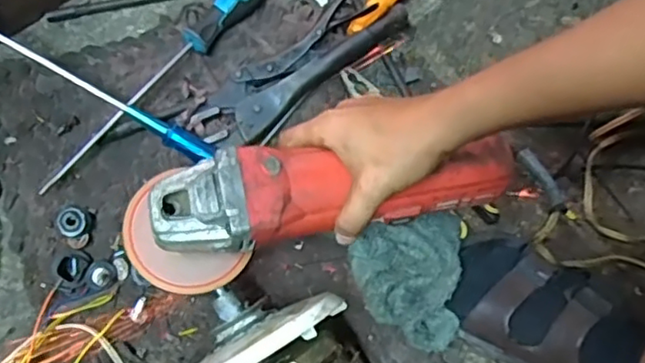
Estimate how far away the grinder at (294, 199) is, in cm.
44.5
